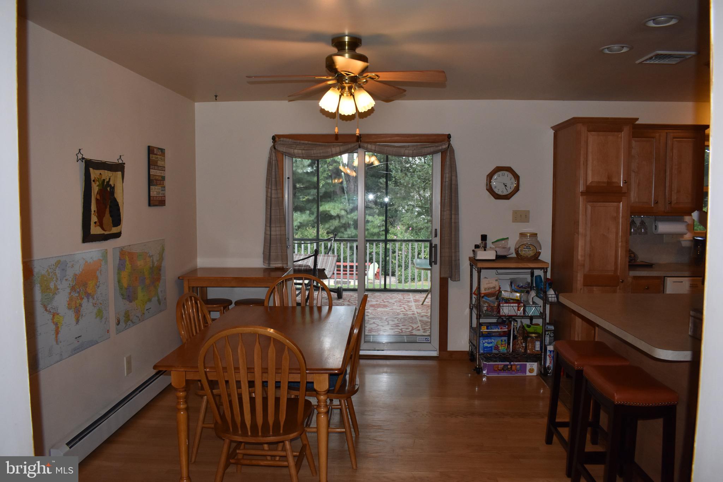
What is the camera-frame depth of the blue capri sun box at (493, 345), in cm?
482.8
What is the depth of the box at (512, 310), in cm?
483.4
